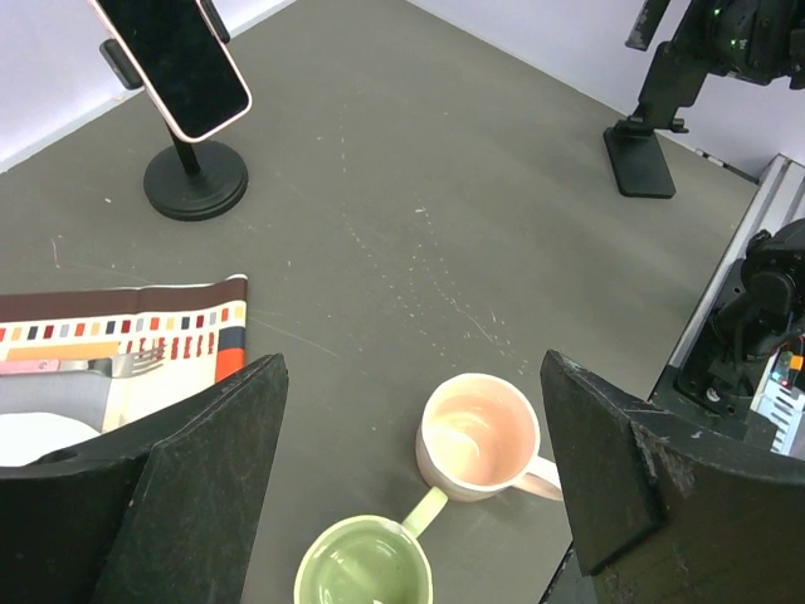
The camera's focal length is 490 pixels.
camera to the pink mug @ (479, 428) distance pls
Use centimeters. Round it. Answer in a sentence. The pink mug @ (479, 428) appears at a camera distance of 44 cm.
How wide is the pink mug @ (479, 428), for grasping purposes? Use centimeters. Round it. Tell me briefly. Width-wise, the pink mug @ (479, 428) comes in at 9 cm.
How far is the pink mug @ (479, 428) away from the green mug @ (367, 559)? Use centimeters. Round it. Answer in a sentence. Going straight from the pink mug @ (479, 428) to the green mug @ (367, 559) covers 14 cm.
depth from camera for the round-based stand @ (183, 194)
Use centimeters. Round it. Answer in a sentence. As far as I can tell, the round-based stand @ (183, 194) is 53 cm from the camera.
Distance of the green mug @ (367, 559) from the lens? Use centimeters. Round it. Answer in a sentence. In camera coordinates, the green mug @ (367, 559) has a depth of 38 cm.
